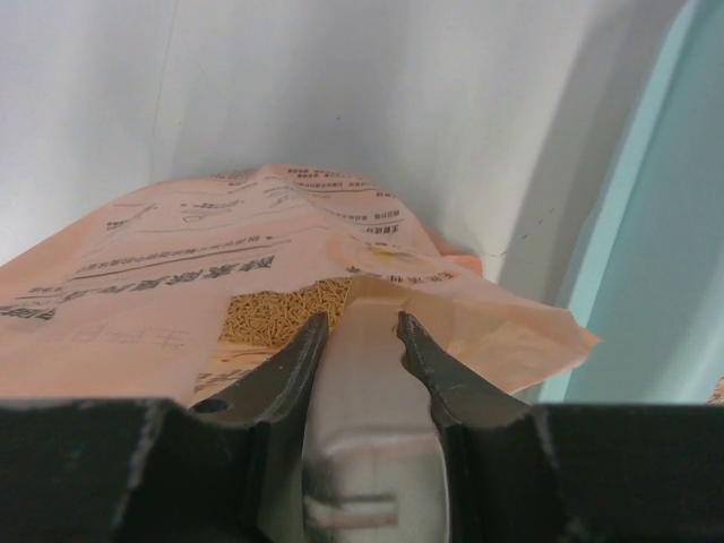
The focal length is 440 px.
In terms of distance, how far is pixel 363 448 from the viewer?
69mm

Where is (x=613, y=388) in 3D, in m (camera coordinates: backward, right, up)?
(-0.197, 0.111, -0.051)

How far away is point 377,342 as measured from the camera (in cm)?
11.9

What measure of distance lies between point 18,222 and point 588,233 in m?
0.45

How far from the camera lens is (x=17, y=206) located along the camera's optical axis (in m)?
0.39

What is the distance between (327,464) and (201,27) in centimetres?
39.3

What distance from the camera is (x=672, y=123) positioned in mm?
212

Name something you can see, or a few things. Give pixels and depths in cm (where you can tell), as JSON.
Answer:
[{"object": "box wall", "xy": [668, 260], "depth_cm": 18.9}, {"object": "clear scoop", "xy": [368, 385]}]

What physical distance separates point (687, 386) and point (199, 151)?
0.35m

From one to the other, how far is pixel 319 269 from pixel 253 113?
0.26 m

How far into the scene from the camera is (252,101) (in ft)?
1.16

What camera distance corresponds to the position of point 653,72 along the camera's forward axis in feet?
0.74

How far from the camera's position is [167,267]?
169 millimetres

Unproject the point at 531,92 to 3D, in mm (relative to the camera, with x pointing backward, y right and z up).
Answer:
(-320, 119, 133)

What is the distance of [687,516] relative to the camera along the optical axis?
30 millimetres

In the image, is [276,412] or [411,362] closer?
[276,412]

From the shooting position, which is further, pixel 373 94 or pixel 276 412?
pixel 373 94

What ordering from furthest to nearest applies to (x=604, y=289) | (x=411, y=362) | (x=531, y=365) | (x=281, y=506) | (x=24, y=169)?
1. (x=24, y=169)
2. (x=604, y=289)
3. (x=531, y=365)
4. (x=411, y=362)
5. (x=281, y=506)
